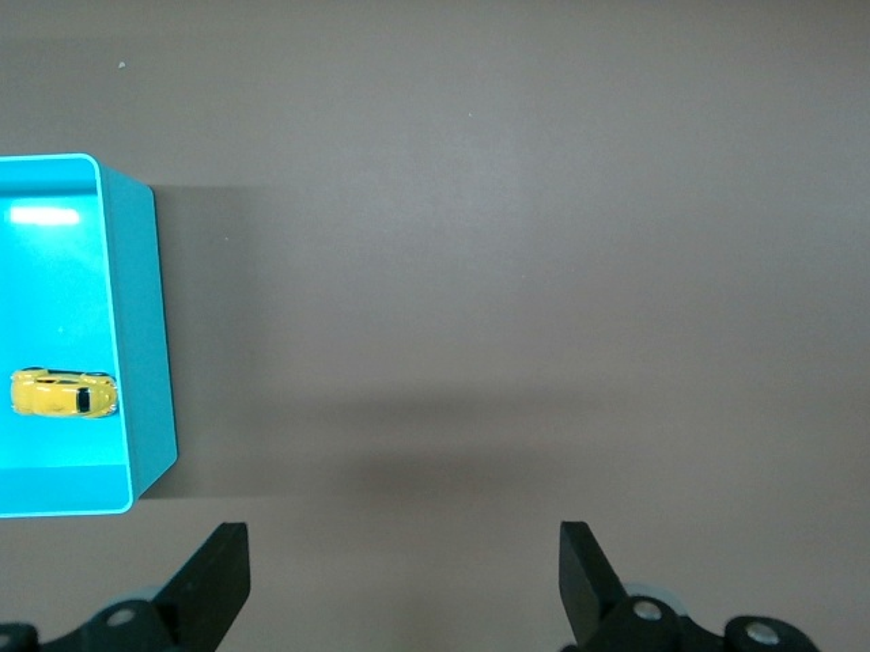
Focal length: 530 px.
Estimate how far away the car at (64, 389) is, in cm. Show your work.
Physical size ~ 4.5 cm
Edges: (63, 416), (66, 372)
Apparent size = sqrt((66 - 63)**2 + (416 - 372)**2) = 44 px
Depth = focal length * physical size / apparent size = 530 * 4.5 / 44 = 54.2 cm
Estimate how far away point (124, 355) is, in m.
0.472
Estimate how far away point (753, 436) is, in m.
0.569
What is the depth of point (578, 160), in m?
0.535
